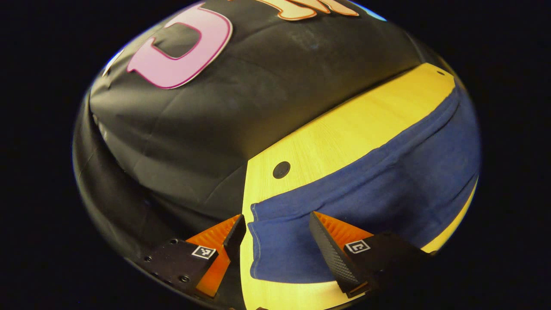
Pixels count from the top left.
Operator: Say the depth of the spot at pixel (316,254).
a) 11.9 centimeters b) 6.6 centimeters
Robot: a) 11.9 centimeters
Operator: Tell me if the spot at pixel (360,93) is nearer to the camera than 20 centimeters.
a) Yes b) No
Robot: b) No
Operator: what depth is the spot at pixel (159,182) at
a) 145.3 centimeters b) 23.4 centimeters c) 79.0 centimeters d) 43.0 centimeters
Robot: d) 43.0 centimeters
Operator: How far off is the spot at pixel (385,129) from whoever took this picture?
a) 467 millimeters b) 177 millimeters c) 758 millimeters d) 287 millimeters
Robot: b) 177 millimeters
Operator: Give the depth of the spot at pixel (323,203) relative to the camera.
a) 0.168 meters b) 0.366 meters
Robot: a) 0.168 meters
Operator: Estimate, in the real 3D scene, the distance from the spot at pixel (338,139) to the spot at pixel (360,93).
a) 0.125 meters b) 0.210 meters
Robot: b) 0.210 meters
